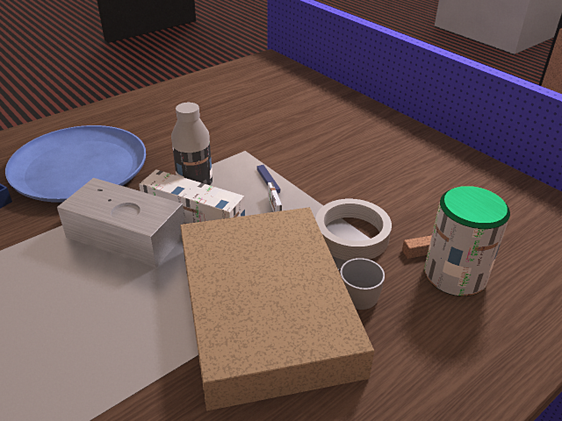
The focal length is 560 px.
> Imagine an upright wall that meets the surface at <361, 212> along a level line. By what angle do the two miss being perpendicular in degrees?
90
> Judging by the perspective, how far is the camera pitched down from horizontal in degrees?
38
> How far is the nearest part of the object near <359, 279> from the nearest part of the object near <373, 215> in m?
0.03
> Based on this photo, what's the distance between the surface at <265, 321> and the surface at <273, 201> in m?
0.23
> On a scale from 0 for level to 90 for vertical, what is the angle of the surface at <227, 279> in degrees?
0
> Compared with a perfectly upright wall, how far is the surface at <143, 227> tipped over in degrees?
90
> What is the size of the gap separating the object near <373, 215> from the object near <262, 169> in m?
0.08
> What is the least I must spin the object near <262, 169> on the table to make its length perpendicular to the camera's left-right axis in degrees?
23
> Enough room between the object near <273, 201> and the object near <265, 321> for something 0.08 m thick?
no
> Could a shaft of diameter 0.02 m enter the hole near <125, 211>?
yes
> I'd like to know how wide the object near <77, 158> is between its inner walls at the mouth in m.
0.19
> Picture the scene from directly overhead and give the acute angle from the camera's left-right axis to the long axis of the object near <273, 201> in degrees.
76
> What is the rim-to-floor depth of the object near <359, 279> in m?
0.03
